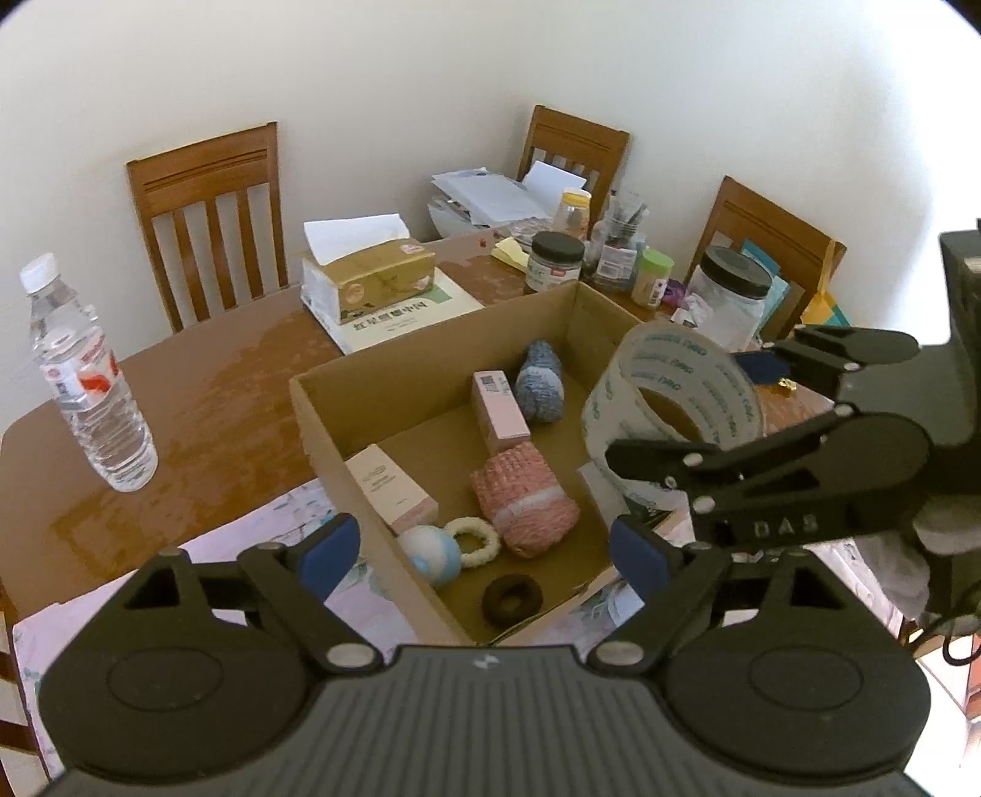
[request] Find the true width of the blue-grey sock roll. [centimeters] Roughly is fine. Just the number.
[reply] 4
[request] If I'm looking through this camera, how far away is the blue-grey sock roll, in centimeters? Roughly is fine. Just the number.
[reply] 40
[request] Which of these is closer to the viewer: the cardboard box at (400, 394) or the tissue box at (390, 272)?
[reply] cardboard box
[request] Give an estimate of the distance between the tissue box at (390, 272) and the blue-grey sock roll at (539, 394). [centimeters] Roughly is fine. Just the number.
[reply] 22
